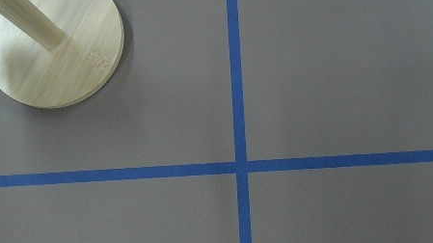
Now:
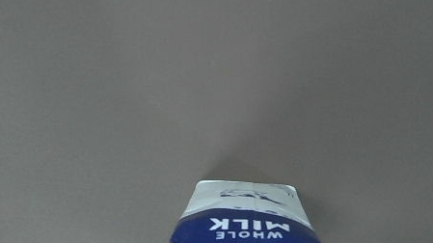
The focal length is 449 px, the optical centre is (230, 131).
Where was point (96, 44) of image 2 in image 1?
out of view
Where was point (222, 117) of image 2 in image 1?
out of view
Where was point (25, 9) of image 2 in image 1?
out of view
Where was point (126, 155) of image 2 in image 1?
out of view
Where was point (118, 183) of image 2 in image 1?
out of view
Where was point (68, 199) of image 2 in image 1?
out of view
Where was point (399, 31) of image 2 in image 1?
out of view
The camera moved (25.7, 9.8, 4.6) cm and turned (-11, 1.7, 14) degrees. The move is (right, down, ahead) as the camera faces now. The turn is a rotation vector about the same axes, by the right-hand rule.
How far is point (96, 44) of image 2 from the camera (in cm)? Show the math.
In image 1: out of view, so can't triangulate
Depth: about 34.2 cm
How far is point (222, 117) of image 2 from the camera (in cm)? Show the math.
In image 1: out of view, so can't triangulate
Depth: about 34.2 cm
